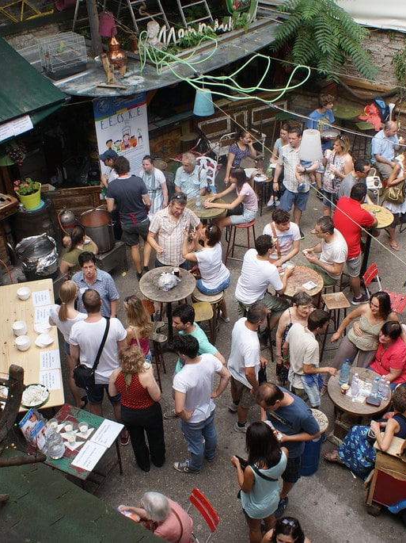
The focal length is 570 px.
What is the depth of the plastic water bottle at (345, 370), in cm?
623.8
